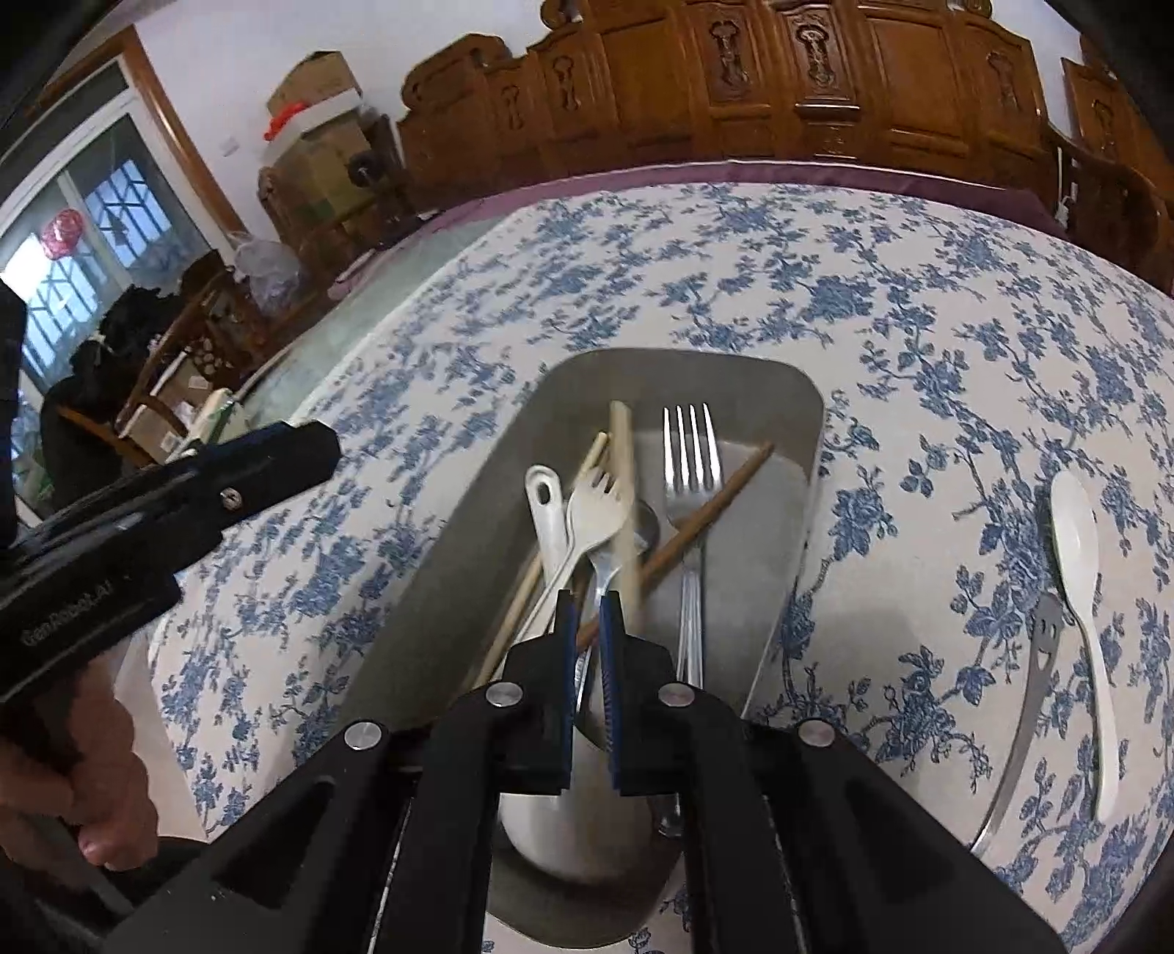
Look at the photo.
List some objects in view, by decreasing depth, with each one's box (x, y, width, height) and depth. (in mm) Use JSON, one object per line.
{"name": "clear plastic bag", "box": [232, 234, 70, 83], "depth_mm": 1262}
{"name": "cardboard box", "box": [274, 112, 97, 109], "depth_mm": 1128}
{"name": "wooden chair", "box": [180, 250, 89, 115], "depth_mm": 1028}
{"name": "metal fork", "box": [663, 404, 60, 284], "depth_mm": 202}
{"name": "wooden chopstick", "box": [463, 432, 145, 259], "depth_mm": 185}
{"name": "white plastic fork", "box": [515, 468, 117, 174], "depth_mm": 185}
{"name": "wooden chopstick", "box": [576, 443, 198, 209], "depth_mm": 178}
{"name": "metal spoon", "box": [575, 500, 85, 214], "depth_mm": 178}
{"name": "gray metal tray", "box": [341, 349, 484, 598], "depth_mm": 170}

